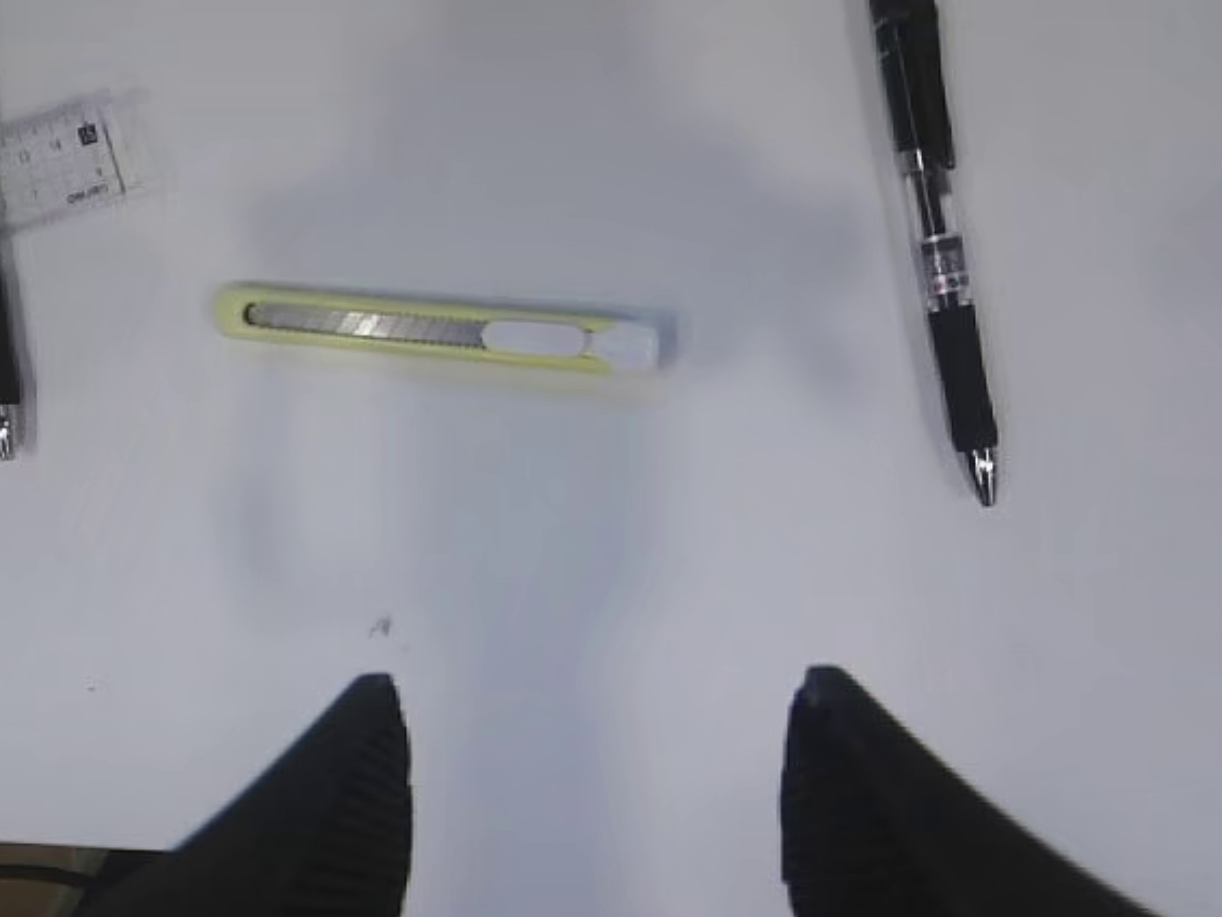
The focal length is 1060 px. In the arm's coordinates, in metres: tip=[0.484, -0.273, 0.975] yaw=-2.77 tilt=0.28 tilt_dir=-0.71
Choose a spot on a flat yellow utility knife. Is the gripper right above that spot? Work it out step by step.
Flat yellow utility knife: at (444, 336)
Spot straight below the gripper: (660, 451)
Error right in the picture ≈ -0.060 m
Error up in the picture ≈ 0.032 m
Picture right, in the arm's axes = (cos(yaw), sin(yaw)) = (cos(-2.77), sin(-2.77)) = (-0.932, -0.363)
Picture up, in the arm's axes = (-sin(yaw), cos(yaw)) = (0.363, -0.932)
Move = error right × picture right + error up × picture up = -0.060 × (-0.932, -0.363) + 0.032 × (0.363, -0.932) = (0.068, -0.008) m
New position = tip + move = (0.484, -0.273) + (0.068, -0.008) = (0.552, -0.281) m
Length of the move = √(0.068² + (-0.008)²) = 0.068 m
Lined up (within 0.02 m)? 0.068 ≥ 0.02, so no
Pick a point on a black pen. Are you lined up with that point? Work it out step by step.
Black pen: at (937, 238)
Spot straight below the gripper: (660, 451)
Error right in the picture ≈ 0.071 m
Error up in the picture ≈ 0.059 m
Picture right, in the arm's axes = (cos(yaw), sin(yaw)) = (cos(-2.77), sin(-2.77)) = (-0.932, -0.363)
Picture up, in the arm's axes = (-sin(yaw), cos(yaw)) = (0.363, -0.932)
Move = error right × picture right + error up × picture up = 0.071 × (-0.932, -0.363) + 0.059 × (0.363, -0.932) = (-0.045, -0.081) m
New position = tip + move = (0.484, -0.273) + (-0.045, -0.081) = (0.439, -0.354) m
Length of the move = √((-0.045)² + (-0.081)²) = 0.093 m
Lined up (within 0.02 m)? 0.093 ≥ 0.02, so no
